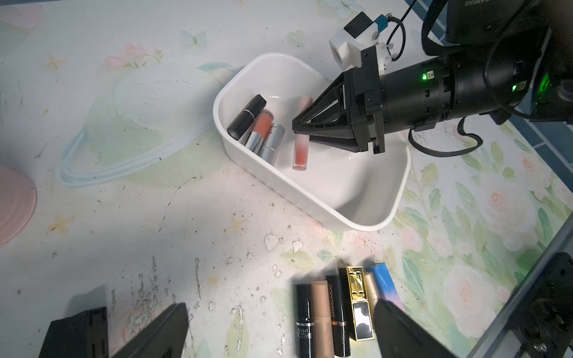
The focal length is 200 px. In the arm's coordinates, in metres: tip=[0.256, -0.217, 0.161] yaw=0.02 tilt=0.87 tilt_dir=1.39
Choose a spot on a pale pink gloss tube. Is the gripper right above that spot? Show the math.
Pale pink gloss tube: pixel (301, 138)
Where the gripper would land: (249, 288)
Gap right in the picture ~ 0.050 m
Gap up in the picture ~ 0.164 m
Picture right, in the arm's axes = (cos(yaw), sin(yaw)) = (cos(0.02), sin(0.02)) = (1.000, 0.020)
Picture up, in the arm's axes = (-sin(yaw), cos(yaw)) = (-0.020, 1.000)
Move = gap right * picture right + gap up * picture up = 0.050 * (1.000, 0.020) + 0.164 * (-0.020, 1.000) = (0.047, 0.165) m
Target = tip + move = (0.256, -0.217) + (0.047, 0.165) = (0.303, -0.052) m
Length of the move = sqrt(0.047**2 + 0.165**2) = 0.172 m
Lined up (within 0.02 m)? 0.172 >= 0.02, so no
